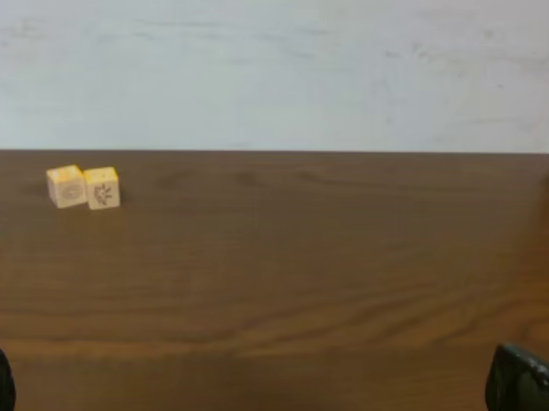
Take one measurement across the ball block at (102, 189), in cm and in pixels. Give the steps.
Actual size ≈ 3.8 cm
Endpoints: (100, 169), (104, 207)
Apparent size = sqrt((104 - 100)^2 + (207 - 169)^2) = 38 px
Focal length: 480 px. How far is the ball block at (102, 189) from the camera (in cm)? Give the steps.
Distance from the camera = focal length * actual size / apparent size = 480 * 3.8 / 38 = 48.0 cm
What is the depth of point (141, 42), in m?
0.533
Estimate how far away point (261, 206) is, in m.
0.497
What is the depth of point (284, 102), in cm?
58.9
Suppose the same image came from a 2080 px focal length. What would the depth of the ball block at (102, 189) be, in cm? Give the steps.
Distance from the camera = focal length * actual size / apparent size = 2080 * 3.8 / 38 = 208.0 cm
